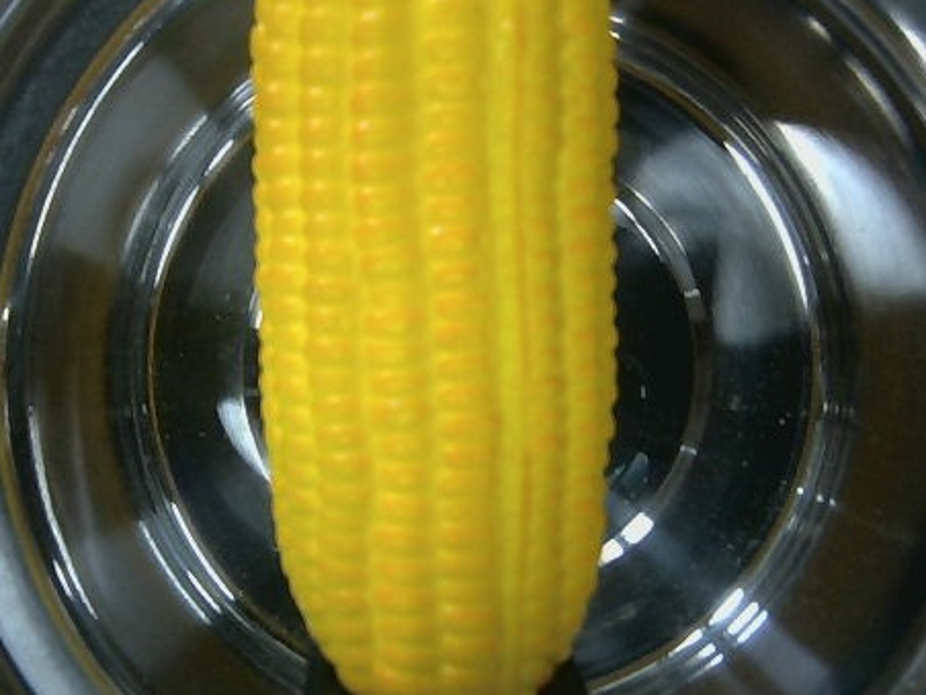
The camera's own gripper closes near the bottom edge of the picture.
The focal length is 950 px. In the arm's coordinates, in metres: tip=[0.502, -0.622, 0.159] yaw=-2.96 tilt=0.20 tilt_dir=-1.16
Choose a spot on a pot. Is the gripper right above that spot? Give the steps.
Pot: pixel (849, 197)
Going straight down, the gripper lands at: (435, 686)
Offset right in the picture ~ 0.106 m
Offset up in the picture ~ 0.096 m
Picture right, in the arm's axes = (cos(yaw), sin(yaw)) = (cos(-2.96), sin(-2.96)) = (-0.984, -0.181)
Picture up, in the arm's axes = (-sin(yaw), cos(yaw)) = (0.181, -0.984)
Move = offset right * picture right + offset up * picture up = 0.106 * (-0.984, -0.181) + 0.096 * (0.181, -0.984) = (-0.087, -0.114) m
Goal = tip + move = (0.502, -0.622) + (-0.087, -0.114) = (0.415, -0.736) m
Distance to move = sqrt((-0.087)**2 + (-0.114)**2) = 0.143 m
Lined up (within 0.02 m)? 0.143 >= 0.02, so no
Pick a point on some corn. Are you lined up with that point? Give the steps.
Corn: pixel (435, 58)
Going straight down, the gripper lands at: (435, 686)
Offset right in the picture ~ 0.003 m
Offset up in the picture ~ 0.087 m
Picture right, in the arm's axes = (cos(yaw), sin(yaw)) = (cos(-2.96), sin(-2.96)) = (-0.984, -0.181)
Picture up, in the arm's axes = (-sin(yaw), cos(yaw)) = (0.181, -0.984)
Move = offset right * picture right + offset up * picture up = 0.003 * (-0.984, -0.181) + 0.087 * (0.181, -0.984) = (0.013, -0.086) m
Goal = tip + move = (0.502, -0.622) + (0.013, -0.086) = (0.515, -0.708) m
Distance to move = sqrt(0.013**2 + (-0.086)**2) = 0.087 m
Lined up (within 0.02 m)? 0.087 >= 0.02, so no
